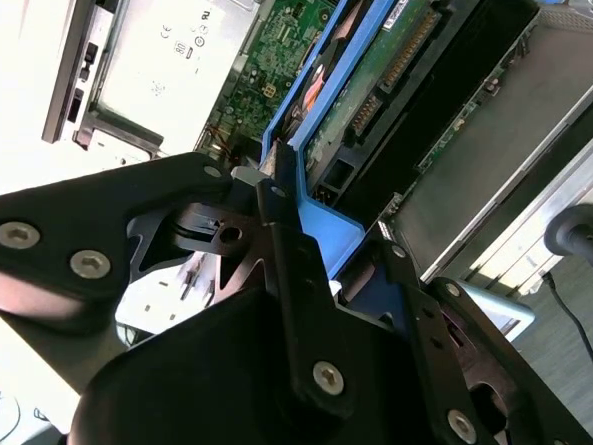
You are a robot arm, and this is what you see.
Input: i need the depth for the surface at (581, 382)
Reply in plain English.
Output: The surface at (581, 382) appears at a camera distance of 2.060 metres.
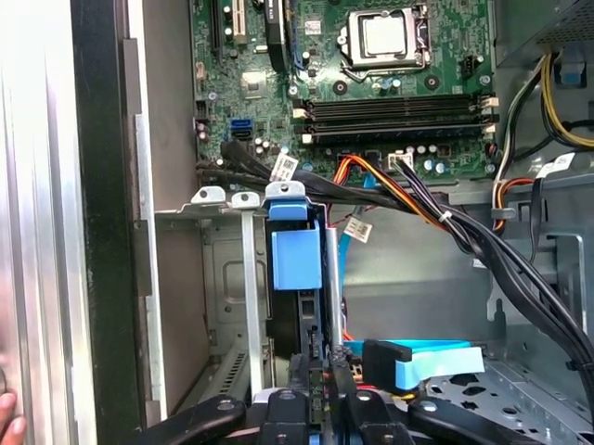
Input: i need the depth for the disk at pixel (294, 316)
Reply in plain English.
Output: The disk at pixel (294, 316) appears at a camera distance of 0.167 metres.
